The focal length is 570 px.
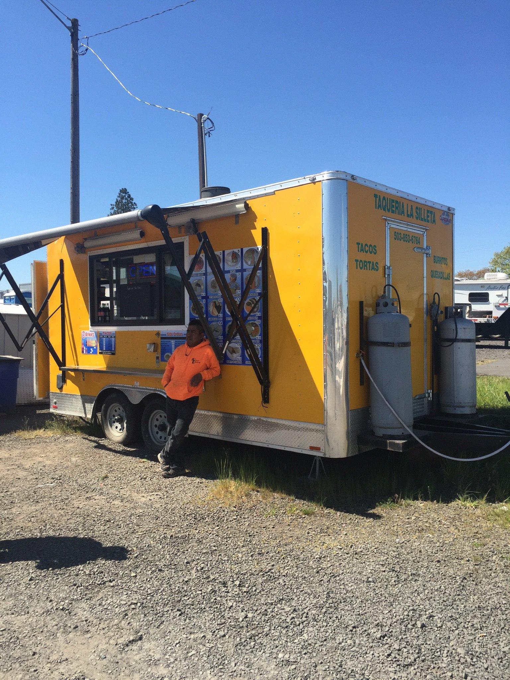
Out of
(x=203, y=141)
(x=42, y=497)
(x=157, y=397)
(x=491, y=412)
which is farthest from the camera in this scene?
(x=203, y=141)

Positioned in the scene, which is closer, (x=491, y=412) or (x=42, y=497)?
(x=42, y=497)

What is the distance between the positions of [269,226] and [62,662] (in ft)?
12.6

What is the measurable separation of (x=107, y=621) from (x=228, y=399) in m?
2.84

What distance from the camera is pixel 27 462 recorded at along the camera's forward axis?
6750mm

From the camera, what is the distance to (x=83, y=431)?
8305mm

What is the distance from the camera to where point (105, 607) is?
11.0 ft

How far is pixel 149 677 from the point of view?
8.87 ft

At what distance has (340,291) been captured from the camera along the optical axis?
4.88 meters

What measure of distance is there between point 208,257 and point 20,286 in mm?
21722

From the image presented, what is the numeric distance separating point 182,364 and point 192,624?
3016 mm

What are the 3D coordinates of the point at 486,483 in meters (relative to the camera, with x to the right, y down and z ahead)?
(2.14, 1.33, 5.25)

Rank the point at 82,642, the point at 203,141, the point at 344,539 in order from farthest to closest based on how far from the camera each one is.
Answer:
the point at 203,141, the point at 344,539, the point at 82,642

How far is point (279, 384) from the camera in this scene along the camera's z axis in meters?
5.28

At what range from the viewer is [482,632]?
2.99 m

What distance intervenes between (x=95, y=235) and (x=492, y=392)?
7145mm

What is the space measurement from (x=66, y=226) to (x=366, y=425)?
4083 mm

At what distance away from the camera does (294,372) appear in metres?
5.16

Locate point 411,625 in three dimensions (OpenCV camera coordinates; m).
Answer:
(0.85, 1.54, 3.07)

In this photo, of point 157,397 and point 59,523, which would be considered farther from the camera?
point 157,397

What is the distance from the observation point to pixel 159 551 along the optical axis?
412cm

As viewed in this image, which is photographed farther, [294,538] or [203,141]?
[203,141]

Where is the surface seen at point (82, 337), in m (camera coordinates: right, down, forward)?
(-2.32, -0.03, 7.65)
